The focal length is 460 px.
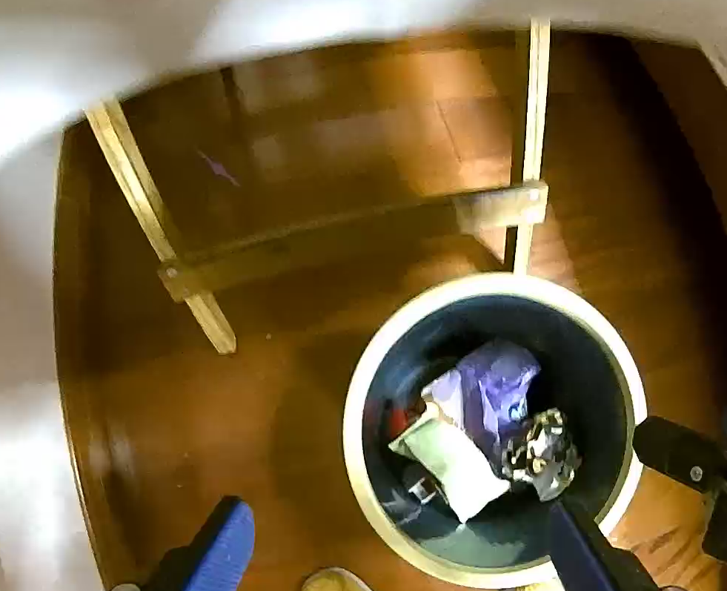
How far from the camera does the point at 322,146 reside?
66.3 cm

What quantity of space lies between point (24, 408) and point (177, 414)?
0.695 feet

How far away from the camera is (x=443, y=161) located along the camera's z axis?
64.8 cm

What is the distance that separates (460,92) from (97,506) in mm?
815

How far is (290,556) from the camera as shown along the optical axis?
1.663ft

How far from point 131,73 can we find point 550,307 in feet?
1.096

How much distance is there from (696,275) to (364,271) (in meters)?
0.510

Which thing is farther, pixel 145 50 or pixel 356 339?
pixel 356 339

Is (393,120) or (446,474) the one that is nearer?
(446,474)

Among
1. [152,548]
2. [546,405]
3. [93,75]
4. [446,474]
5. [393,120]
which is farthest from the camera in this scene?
[393,120]

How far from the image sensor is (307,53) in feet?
2.368

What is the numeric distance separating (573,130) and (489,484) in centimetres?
55.9

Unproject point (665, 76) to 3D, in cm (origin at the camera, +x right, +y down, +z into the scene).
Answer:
(49.3, -40.6, 59.2)

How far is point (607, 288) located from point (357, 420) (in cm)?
44.4

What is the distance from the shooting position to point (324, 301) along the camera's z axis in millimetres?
589

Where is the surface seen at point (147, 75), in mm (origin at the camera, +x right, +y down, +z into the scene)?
(-46, -49, 81)

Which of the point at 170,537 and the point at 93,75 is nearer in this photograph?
the point at 93,75

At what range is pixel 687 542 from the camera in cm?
47.4

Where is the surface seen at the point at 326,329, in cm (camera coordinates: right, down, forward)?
(-4.7, 4.3, 57.9)

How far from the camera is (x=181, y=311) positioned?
59.6 centimetres

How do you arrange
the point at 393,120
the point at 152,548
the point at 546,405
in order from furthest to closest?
the point at 393,120, the point at 152,548, the point at 546,405

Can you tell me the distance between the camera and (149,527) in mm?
520

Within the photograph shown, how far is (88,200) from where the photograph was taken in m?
0.653
